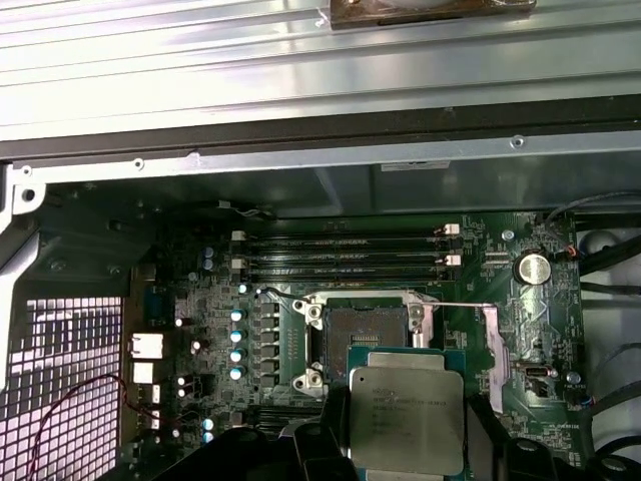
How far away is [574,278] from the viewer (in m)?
0.260

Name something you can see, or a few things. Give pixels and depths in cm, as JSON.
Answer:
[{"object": "cpu", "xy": [405, 417], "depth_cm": 14.2}]

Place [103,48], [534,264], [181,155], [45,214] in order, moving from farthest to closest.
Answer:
[103,48]
[534,264]
[45,214]
[181,155]

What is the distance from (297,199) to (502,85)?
187 mm

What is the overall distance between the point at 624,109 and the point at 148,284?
0.956 feet

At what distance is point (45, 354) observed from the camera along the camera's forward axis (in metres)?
0.206

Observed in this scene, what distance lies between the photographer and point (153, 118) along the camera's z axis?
0.346 m

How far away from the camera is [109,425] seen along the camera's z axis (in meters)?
0.255

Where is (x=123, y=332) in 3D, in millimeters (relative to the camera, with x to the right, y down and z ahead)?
(-133, 57, 269)

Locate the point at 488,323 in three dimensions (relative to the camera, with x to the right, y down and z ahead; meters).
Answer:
(0.093, 0.041, 0.218)

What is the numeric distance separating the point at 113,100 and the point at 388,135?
0.315 metres

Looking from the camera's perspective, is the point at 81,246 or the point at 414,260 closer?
the point at 81,246

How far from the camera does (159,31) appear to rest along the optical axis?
35.4 centimetres

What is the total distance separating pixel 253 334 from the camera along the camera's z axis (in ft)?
0.951

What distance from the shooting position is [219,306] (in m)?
0.296

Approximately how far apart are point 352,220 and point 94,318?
0.181 metres

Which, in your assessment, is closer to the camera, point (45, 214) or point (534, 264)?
point (45, 214)

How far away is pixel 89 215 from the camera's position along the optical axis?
20.2 cm
